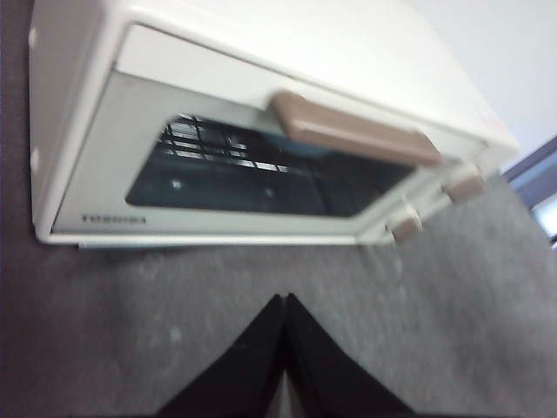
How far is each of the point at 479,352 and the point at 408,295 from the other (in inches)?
4.95

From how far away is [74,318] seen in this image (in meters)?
0.269

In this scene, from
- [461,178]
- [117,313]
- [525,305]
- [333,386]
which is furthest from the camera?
[525,305]

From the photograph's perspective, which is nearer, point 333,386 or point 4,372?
point 333,386

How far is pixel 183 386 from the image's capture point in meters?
0.284

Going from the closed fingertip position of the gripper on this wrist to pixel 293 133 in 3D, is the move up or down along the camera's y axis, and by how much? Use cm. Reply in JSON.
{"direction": "up", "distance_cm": 6.6}

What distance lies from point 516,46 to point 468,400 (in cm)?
101.3

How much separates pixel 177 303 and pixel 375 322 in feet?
0.742

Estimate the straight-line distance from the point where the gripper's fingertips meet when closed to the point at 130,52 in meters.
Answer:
0.116

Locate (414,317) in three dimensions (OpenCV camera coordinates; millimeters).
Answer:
(157, 131, 481)

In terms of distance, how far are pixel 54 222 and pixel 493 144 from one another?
1.095 feet

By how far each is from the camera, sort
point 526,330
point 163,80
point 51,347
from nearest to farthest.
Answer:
point 163,80 → point 51,347 → point 526,330

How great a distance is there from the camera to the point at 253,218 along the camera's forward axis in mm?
327

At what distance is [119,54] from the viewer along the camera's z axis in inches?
6.20

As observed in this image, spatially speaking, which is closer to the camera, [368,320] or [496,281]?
[368,320]

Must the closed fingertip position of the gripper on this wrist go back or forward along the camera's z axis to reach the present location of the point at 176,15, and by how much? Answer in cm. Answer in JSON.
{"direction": "forward", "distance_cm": 3.2}

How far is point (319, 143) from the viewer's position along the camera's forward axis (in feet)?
0.670

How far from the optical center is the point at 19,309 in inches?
10.00

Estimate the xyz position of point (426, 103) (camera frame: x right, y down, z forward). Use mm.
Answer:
(98, -73, 273)

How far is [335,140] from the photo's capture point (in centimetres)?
20.7

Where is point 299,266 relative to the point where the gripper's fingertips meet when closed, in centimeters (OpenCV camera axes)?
(1.5, 3.1, 29.8)

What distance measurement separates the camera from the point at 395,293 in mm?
486

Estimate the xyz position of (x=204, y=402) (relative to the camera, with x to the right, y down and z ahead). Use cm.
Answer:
(-1.4, 3.4, 7.0)

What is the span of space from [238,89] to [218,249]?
20.7 cm

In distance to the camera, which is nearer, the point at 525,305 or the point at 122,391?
the point at 122,391

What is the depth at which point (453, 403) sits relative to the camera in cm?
43.4

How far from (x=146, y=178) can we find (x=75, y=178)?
0.122 feet
